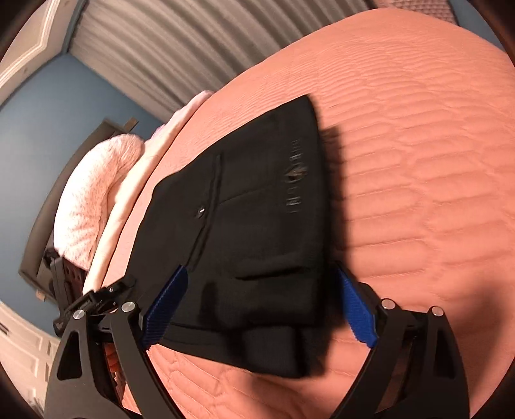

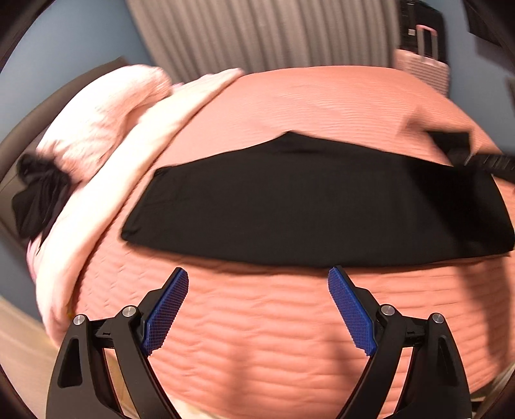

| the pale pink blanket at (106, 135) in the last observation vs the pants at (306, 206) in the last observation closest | pants |
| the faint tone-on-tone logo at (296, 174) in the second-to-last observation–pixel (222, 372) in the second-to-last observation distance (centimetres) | 16.3 |
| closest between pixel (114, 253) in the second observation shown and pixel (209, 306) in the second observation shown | pixel (209, 306) in the second observation shown |
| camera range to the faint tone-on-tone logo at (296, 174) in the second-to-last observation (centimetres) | 14.1 |
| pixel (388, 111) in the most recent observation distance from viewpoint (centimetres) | 42.1 |
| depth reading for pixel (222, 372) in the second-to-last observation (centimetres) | 11.4 |
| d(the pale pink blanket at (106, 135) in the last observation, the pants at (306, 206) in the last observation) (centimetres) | 74.4 |
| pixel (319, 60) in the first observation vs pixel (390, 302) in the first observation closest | pixel (390, 302) in the first observation |
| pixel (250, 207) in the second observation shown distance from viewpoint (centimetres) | 28.2 |
